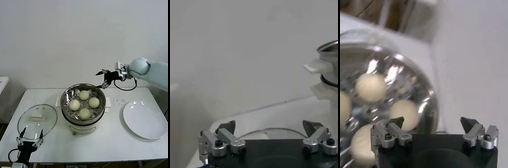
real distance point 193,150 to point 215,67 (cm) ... 41.0
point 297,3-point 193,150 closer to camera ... point 297,3
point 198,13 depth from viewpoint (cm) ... 64.3
